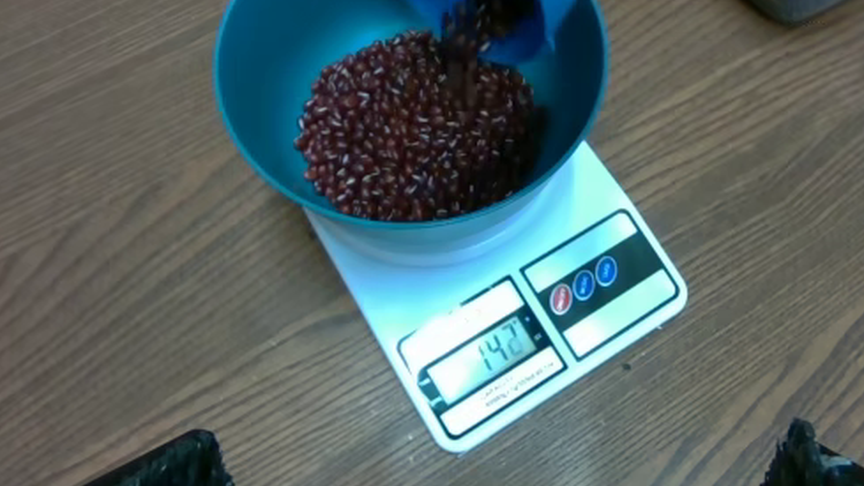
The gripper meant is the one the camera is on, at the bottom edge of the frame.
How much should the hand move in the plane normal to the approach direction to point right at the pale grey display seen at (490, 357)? Left by 0.009 metres and down by 0.098 metres.
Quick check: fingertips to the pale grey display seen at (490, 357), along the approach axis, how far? 0.167 metres.
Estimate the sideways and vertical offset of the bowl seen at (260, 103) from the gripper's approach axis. Left by 0.114 metres and up by 0.022 metres.
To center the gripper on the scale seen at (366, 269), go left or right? Left.
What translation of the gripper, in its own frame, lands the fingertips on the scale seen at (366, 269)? Left by 0.073 metres, down by 0.062 metres and forward by 0.194 metres.
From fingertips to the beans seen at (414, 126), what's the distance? 0.213 metres.
